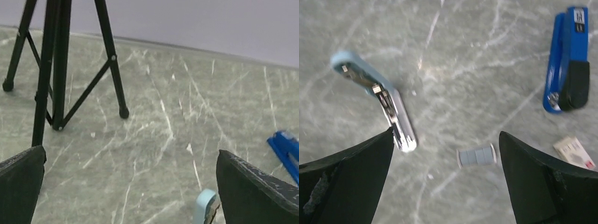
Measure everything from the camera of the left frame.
Question: Side offset from my fingertips to the light-blue stapler located at 207,220 in centimetres? Answer in JSON. Count left as positive.
Answer: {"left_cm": -8.8}

Question: how far is the light-blue stapler located at 207,220 in front of gripper along the direction its pointing
I need it in centimetres. Answer in JSON.
Answer: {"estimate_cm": 5.8}

